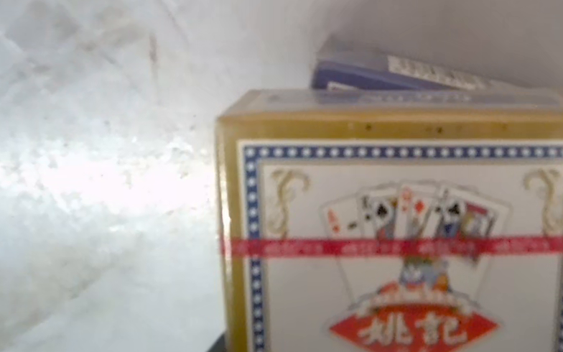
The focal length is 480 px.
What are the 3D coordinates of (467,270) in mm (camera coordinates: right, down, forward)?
(29, 14, 76)

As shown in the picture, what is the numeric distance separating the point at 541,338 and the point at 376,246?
32 millimetres

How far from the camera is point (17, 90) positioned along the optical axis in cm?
11.7

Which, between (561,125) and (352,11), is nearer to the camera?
(561,125)

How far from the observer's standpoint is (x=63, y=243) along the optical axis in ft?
0.432

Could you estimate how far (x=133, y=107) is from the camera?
4.51 inches

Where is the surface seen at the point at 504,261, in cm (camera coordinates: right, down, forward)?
(3.5, 1.3, 7.4)

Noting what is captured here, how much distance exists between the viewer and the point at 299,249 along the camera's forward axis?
7.9cm

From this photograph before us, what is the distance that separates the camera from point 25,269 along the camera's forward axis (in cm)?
13.6

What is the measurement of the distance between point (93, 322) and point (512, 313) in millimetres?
102

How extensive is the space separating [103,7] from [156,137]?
0.027m

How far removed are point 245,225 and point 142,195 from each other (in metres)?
0.051

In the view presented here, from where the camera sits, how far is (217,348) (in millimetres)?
98

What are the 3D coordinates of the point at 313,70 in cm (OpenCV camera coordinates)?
(0.7, -2.0, 9.9)

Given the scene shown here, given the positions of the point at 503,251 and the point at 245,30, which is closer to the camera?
the point at 503,251

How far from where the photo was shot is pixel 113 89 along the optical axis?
0.373ft

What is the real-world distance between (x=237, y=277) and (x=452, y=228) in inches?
1.33

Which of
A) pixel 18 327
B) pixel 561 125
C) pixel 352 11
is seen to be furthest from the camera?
pixel 18 327

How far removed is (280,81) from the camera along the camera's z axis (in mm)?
107

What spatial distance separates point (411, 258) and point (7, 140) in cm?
9.1

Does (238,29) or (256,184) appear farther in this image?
(238,29)

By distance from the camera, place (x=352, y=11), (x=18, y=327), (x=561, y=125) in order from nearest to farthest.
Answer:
(x=561, y=125) → (x=352, y=11) → (x=18, y=327)

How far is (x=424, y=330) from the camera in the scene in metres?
0.080
